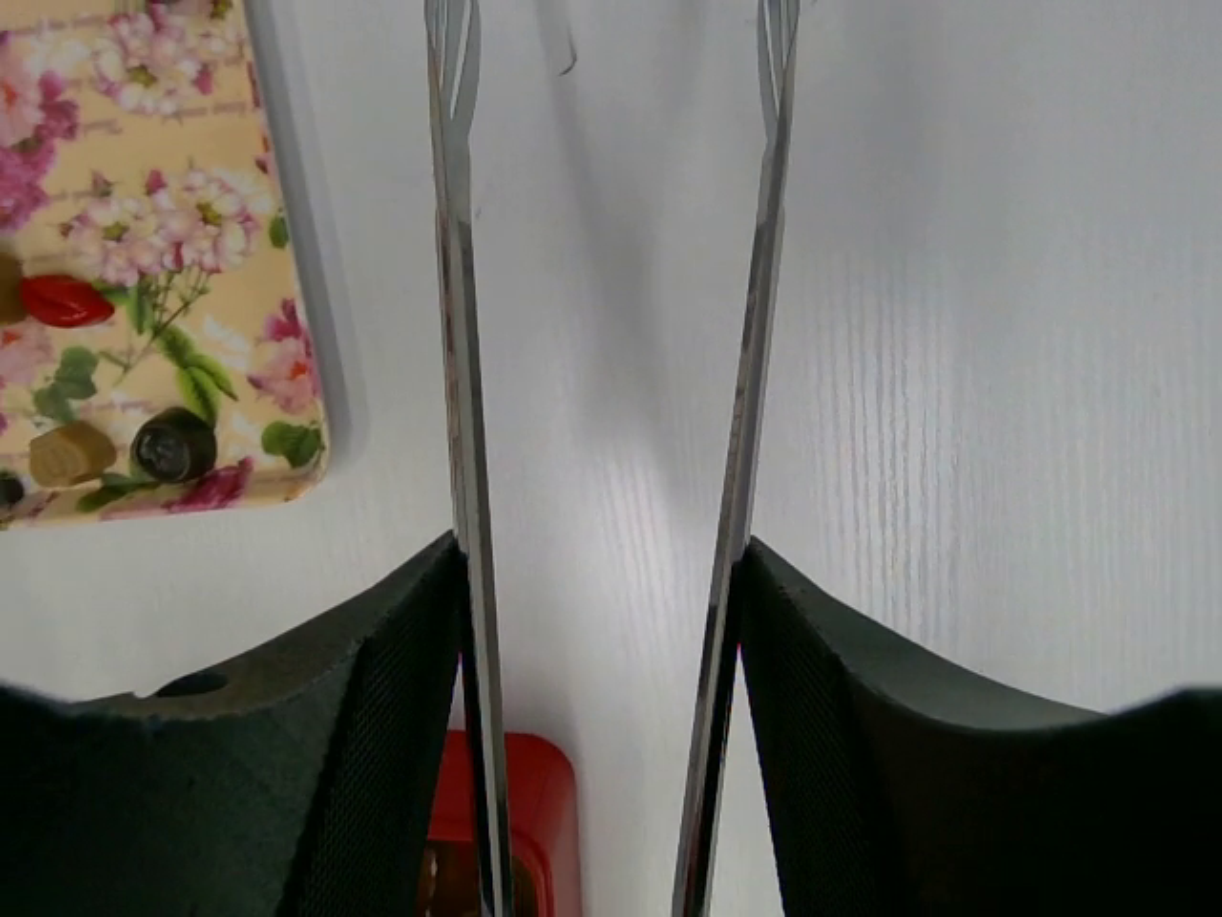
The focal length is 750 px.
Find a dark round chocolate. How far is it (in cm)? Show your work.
Pixel: (176, 444)
Opposite edges: (145, 422), (205, 472)
Span in the image = sqrt((205 - 145)^2 + (472 - 422)^2) = 78 px
True span: about 2.8 cm
Distance = focal length * true span / span in the image = 750 * 2.8 / 78 = 26.9 cm
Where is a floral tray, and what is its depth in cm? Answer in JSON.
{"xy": [138, 170], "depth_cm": 26.9}
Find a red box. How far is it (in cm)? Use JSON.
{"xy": [541, 772], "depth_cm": 29.0}
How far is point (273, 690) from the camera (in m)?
0.070
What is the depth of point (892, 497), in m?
0.268
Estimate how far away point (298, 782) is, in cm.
6.3
